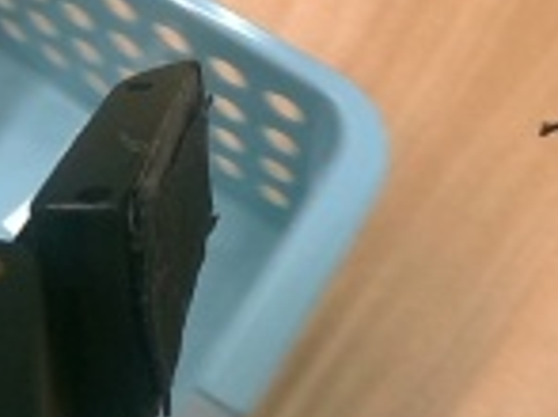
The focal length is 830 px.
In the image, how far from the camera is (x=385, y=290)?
0.24 metres

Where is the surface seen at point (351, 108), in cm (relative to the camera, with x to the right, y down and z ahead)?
(1.5, -2.0, 16.3)

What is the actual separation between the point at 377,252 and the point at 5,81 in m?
0.12

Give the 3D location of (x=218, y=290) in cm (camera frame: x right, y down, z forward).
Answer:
(-1.6, 2.2, 23.6)

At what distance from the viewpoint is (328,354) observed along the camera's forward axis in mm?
231

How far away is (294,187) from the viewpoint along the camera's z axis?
0.21 m

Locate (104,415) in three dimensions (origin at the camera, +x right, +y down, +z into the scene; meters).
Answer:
(-0.017, 0.020, 0.083)

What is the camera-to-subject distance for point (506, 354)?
0.23 m

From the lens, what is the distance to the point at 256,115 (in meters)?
0.19

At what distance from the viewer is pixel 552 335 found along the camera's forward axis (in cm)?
23.3

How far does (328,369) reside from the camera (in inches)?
9.02

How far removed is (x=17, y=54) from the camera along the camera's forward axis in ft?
0.83

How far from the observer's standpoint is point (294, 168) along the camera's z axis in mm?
199
